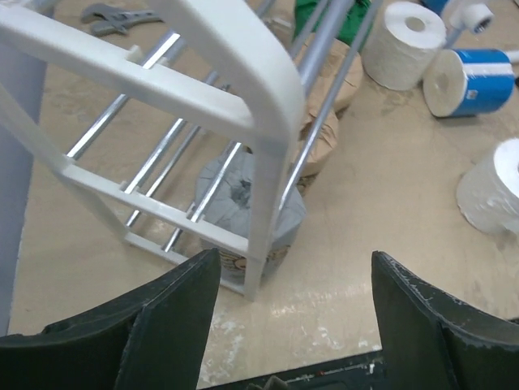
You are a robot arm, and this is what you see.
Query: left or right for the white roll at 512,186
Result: For the white roll at 512,186, it's right.
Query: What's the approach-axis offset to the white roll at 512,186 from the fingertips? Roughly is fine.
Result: I'd say 24 cm.
